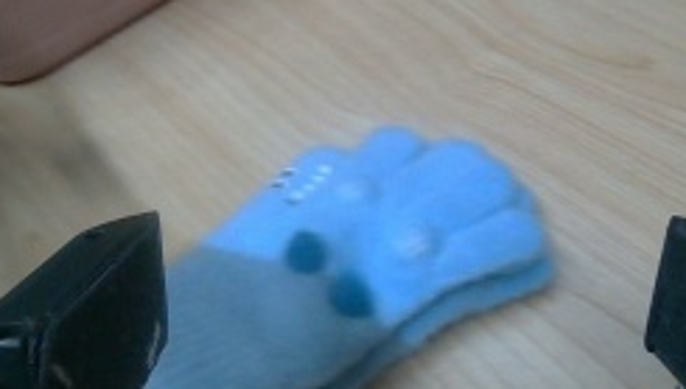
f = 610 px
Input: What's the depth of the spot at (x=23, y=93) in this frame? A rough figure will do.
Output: 0.30 m.
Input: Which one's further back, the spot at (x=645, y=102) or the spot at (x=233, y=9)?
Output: The spot at (x=233, y=9).
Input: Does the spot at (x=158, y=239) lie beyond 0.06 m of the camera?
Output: Yep.
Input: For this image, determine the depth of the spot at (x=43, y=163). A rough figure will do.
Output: 0.26 m.
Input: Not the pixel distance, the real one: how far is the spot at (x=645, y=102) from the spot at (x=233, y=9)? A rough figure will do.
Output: 0.20 m.
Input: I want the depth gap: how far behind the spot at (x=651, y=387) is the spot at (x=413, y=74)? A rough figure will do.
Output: 0.09 m.
